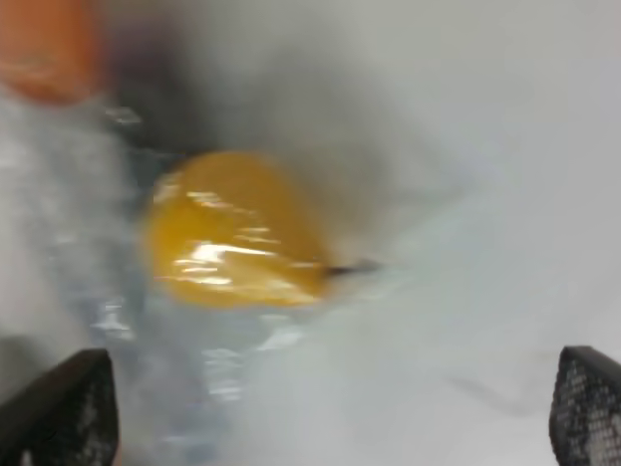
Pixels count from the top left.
How far off is pixel (493, 273) from whoever took this picture, in mm? Return JSON.
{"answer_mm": 247}
How far off is pixel (557, 168) from whoever took this picture, in mm? Return JSON.
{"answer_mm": 225}
How far off is pixel (36, 428) from whoever took this picture, in mm? Return JSON.
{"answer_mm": 98}
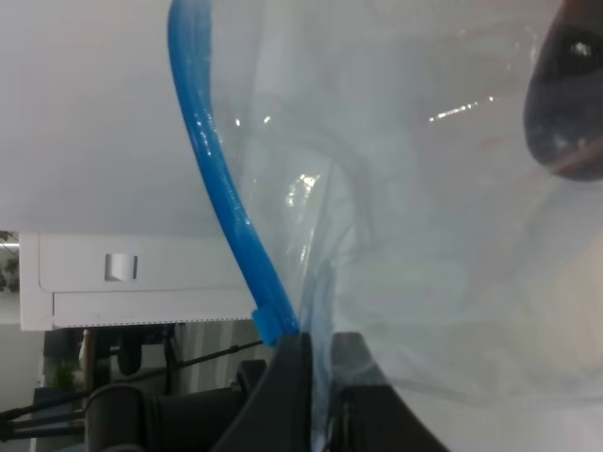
How far off is pixel (334, 392) from whoever took this picture, in mm? Return JSON.
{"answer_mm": 98}
How far off is pixel (115, 296) from whoever took this picture, in mm? Return JSON.
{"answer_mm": 1472}
How far off is pixel (91, 421) from whoever took this picture, in mm? Return JSON.
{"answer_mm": 564}
